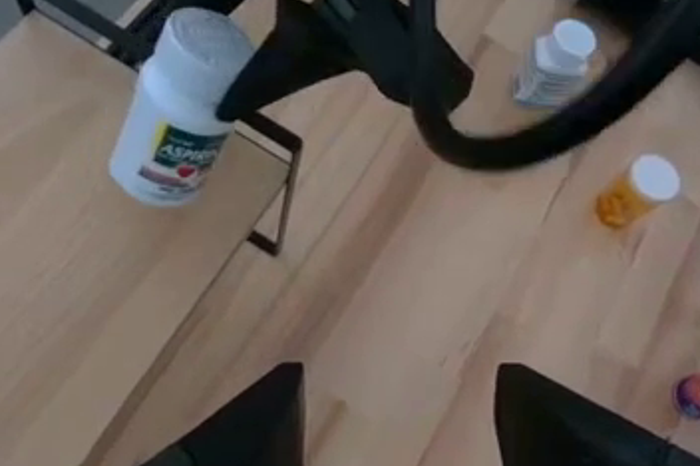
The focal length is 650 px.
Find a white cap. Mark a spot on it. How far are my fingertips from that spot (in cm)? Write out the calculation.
Where the fingertips would meet: at (409, 400), depth: about 11.0 cm
White cap: at (653, 174), depth: about 55.2 cm
Forward = object depth - fingertip depth = 55.2 - 11.0 = 44.2 cm
Right of the fingertips: about 25.1 cm
Down from the fingertips: about -11.6 cm
Distance = sqrt(forward^2 + right^2 + down^2) = sqrt(44.2^2 + 25.1^2 + (-11.6)^2) = 52.1 cm
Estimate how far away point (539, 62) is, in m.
0.581
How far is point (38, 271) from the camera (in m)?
0.357
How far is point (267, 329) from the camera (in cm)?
52.1
